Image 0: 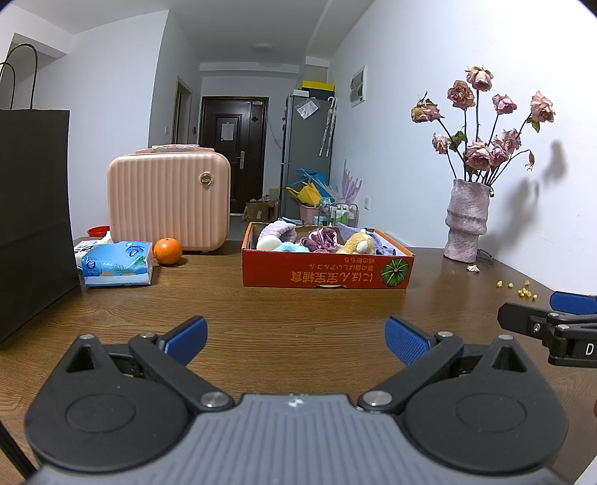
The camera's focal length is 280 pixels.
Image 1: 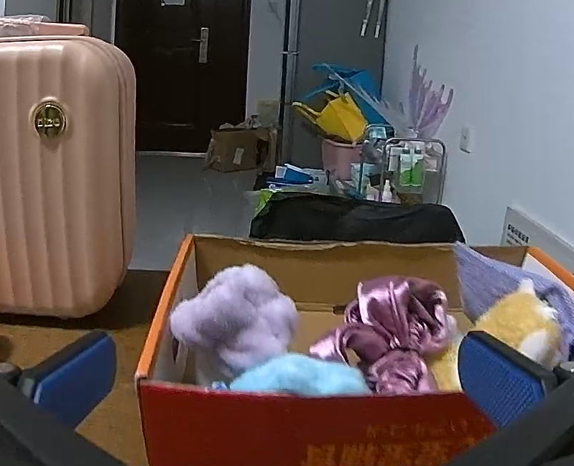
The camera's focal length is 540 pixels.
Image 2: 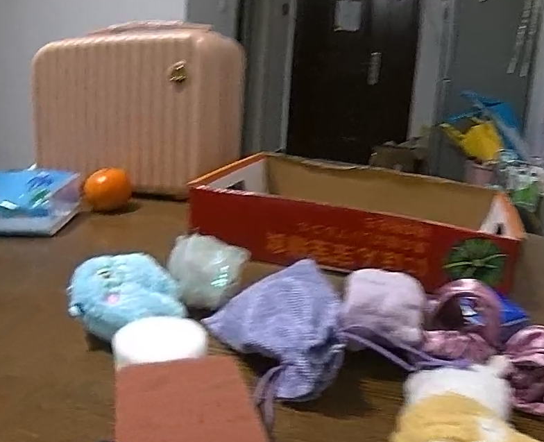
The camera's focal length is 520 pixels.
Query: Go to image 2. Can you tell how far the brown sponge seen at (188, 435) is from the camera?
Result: about 8.7in
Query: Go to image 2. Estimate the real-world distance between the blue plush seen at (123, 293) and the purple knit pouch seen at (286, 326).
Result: about 4.6in
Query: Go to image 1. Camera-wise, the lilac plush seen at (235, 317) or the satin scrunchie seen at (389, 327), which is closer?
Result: the lilac plush
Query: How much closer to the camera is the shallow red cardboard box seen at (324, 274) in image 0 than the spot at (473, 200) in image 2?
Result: 5.5in
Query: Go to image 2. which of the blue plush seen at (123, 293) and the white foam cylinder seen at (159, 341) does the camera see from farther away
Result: the blue plush
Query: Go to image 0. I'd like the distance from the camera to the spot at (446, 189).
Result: about 44.0in
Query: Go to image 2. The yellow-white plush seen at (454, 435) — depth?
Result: about 7.5in
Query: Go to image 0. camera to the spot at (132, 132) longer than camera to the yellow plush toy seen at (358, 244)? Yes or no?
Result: yes
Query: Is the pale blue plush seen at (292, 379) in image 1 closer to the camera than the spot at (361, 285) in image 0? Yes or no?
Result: yes
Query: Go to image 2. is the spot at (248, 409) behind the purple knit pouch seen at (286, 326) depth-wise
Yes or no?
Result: no
